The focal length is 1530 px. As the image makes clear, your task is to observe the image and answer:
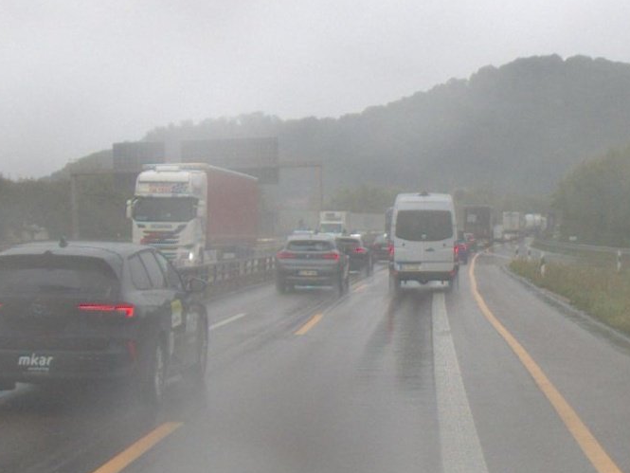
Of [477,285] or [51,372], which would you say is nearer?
[51,372]

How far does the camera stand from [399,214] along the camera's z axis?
41.7m

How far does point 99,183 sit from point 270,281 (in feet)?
117

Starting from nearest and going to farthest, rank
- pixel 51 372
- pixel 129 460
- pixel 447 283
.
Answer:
pixel 129 460 < pixel 51 372 < pixel 447 283

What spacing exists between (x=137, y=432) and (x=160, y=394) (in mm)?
348

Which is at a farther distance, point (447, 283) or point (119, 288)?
point (447, 283)

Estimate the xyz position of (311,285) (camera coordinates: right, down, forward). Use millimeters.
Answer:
(-82, 1256, 40985)

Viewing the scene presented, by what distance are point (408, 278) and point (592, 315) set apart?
10781 millimetres

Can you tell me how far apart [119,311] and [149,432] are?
99 cm

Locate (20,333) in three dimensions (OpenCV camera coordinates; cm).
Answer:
(-243, 76, 1292)

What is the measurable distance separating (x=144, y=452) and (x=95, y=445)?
1647 millimetres

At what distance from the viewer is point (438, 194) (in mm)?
41722

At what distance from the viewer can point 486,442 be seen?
38.3ft

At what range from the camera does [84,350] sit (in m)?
12.9

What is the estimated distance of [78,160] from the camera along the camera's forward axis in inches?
507

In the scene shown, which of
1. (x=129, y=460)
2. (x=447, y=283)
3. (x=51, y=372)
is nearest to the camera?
(x=129, y=460)

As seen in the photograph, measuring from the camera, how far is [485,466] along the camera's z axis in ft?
34.2

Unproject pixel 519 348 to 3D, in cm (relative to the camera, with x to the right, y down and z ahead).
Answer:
(290, 151, 2156)

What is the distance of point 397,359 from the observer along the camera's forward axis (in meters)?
41.5

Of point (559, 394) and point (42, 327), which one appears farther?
point (559, 394)

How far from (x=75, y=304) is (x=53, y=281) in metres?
0.25

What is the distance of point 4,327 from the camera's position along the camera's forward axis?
1289 cm

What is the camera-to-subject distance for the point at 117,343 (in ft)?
42.1
